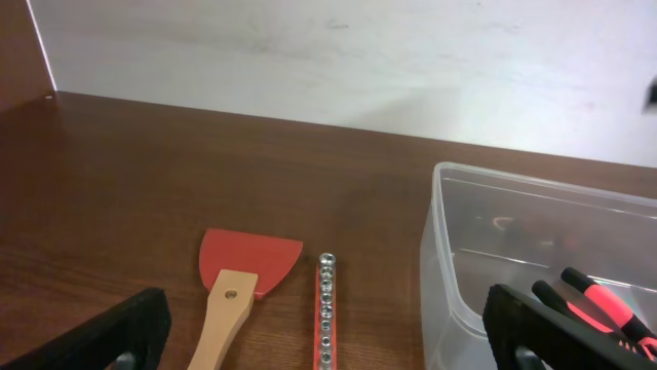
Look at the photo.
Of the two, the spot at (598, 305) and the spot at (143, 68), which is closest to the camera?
the spot at (598, 305)

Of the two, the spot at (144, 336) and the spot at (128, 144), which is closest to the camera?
the spot at (144, 336)

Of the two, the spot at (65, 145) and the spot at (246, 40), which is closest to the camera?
the spot at (65, 145)

